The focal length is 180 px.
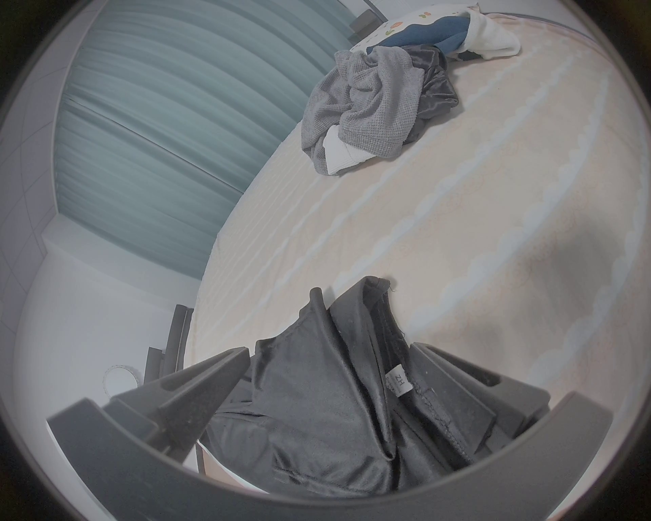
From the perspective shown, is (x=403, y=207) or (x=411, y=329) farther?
(x=403, y=207)

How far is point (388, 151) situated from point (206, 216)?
193.3 centimetres

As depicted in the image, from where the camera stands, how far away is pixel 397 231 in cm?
15.9

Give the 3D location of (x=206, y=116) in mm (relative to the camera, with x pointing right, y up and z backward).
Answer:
(-906, 1102, -939)

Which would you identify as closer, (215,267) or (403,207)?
(403,207)

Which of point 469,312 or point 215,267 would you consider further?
point 215,267

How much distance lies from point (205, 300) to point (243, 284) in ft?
1.72

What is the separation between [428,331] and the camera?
0.11 meters

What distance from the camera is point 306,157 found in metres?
0.45

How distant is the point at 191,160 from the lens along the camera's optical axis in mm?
1148

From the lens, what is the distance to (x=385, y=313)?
0.13 metres

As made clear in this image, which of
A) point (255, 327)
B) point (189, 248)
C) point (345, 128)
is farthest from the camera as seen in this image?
point (189, 248)

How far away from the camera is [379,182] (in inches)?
7.91

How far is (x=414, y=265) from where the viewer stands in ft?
0.44

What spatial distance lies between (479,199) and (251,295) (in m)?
0.38

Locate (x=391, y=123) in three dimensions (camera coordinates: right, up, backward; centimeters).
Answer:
(7.7, 15.9, -16.4)

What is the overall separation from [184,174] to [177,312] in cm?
170.7

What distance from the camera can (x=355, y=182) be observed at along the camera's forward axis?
237 millimetres

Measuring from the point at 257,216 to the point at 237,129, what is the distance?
1116mm

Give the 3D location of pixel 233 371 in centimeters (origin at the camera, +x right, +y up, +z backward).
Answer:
(-4.5, -5.4, -7.1)

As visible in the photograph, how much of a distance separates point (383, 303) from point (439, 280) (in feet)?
0.15

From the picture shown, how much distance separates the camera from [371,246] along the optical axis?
6.89 inches

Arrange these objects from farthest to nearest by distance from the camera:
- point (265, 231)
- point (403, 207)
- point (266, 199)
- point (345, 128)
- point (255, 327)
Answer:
point (266, 199), point (265, 231), point (255, 327), point (345, 128), point (403, 207)
